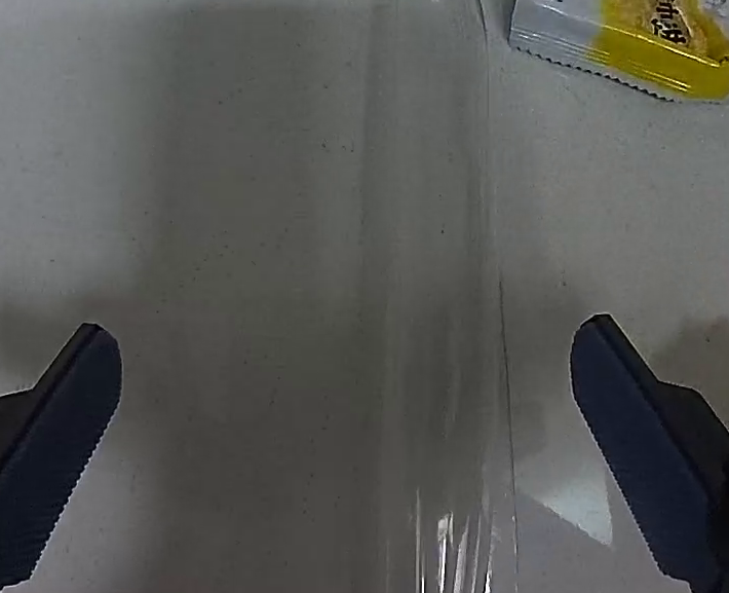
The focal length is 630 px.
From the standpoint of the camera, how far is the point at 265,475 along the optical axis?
0.481ft

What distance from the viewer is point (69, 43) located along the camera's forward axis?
0.150 metres

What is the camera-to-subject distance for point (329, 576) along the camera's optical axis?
146mm

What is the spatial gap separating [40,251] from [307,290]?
0.069m

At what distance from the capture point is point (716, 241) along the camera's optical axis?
160 millimetres

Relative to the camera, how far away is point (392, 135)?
0.155 m

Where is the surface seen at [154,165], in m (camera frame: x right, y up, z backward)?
(-0.053, 0.031, -0.150)

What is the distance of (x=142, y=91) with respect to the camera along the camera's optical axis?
151 millimetres

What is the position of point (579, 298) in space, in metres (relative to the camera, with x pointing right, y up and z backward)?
(0.055, -0.002, -0.155)

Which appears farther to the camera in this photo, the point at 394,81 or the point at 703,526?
the point at 394,81

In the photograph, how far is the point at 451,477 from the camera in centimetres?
15.0

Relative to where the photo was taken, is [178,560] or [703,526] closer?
[703,526]

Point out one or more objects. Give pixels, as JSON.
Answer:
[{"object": "long clear plastic tube wrapper", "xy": [433, 316]}]

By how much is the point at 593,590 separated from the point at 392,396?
0.079 meters

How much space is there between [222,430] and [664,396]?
0.099 metres

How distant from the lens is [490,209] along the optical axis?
15.5 cm

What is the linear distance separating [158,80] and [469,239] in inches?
3.53
